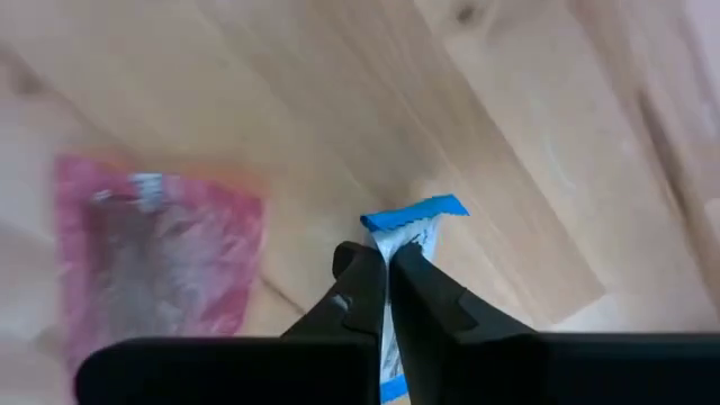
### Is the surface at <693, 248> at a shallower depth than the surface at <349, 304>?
no

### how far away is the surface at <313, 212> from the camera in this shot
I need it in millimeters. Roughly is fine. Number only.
120

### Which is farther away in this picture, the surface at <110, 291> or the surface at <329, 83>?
surface at <110, 291>

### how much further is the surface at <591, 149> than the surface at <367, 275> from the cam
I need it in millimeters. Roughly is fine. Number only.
38

